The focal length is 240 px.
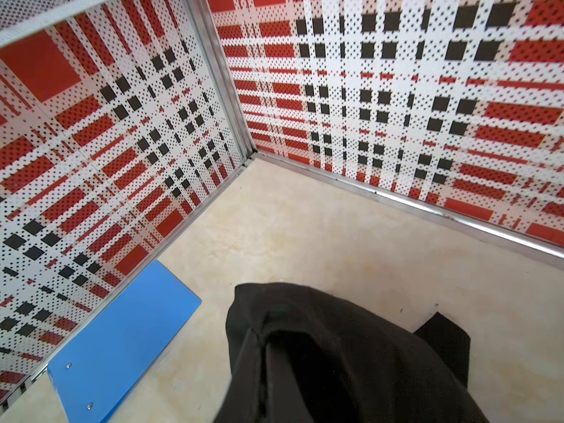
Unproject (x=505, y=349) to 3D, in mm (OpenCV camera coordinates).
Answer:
(271, 158, 313)

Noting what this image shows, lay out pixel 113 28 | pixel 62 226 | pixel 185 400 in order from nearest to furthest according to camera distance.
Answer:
pixel 185 400 → pixel 113 28 → pixel 62 226

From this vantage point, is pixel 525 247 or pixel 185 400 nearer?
pixel 185 400

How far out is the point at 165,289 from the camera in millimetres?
447

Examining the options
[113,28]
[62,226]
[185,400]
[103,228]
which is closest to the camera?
[185,400]

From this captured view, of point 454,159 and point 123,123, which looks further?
point 123,123

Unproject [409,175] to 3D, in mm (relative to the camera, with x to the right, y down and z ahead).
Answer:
(246, -66, 481)

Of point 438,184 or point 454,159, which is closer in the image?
point 454,159

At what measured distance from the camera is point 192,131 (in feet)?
1.83

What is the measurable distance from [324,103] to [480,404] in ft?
1.51

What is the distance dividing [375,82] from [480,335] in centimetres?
36.2

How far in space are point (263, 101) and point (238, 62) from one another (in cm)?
9.1

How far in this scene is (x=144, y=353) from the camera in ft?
1.24

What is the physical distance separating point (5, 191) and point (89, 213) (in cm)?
11.9

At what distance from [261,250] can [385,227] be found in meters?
0.23

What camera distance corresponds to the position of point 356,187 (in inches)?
21.32

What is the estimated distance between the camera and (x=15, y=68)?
0.30m

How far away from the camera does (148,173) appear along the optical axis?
50.7 centimetres

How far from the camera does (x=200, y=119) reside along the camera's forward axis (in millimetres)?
564

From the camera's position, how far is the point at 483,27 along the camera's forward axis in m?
0.28

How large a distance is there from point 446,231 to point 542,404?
21.5 centimetres

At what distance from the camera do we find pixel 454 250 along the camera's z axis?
39.7 centimetres

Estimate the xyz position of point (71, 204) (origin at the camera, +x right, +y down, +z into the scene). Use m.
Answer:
(-0.385, -0.012, 0.411)
